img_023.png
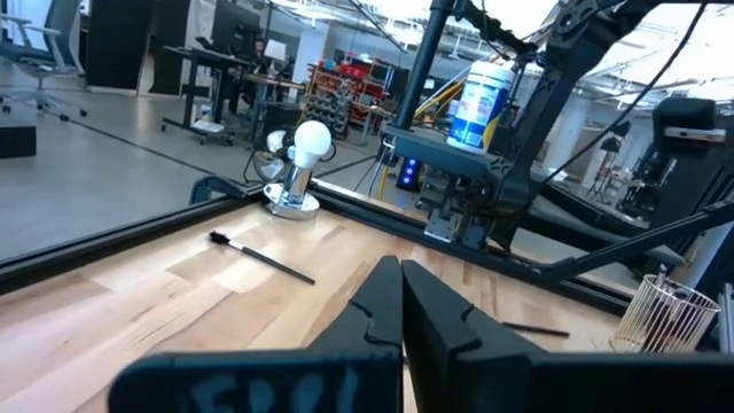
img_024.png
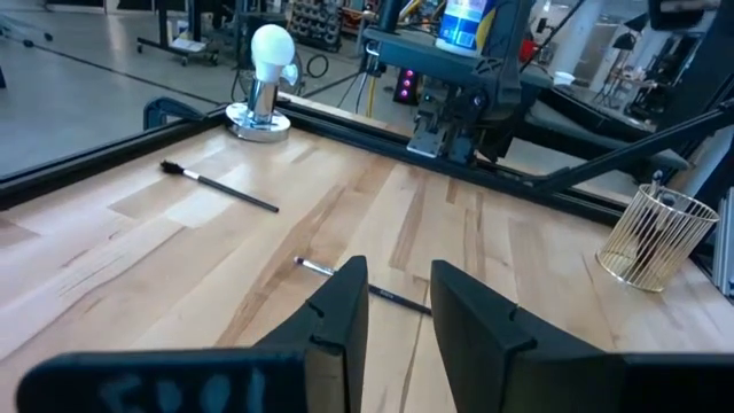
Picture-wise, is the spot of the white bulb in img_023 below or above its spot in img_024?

Below

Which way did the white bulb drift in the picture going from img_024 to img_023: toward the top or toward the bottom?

Toward the bottom

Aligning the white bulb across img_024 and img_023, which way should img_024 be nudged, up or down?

Down

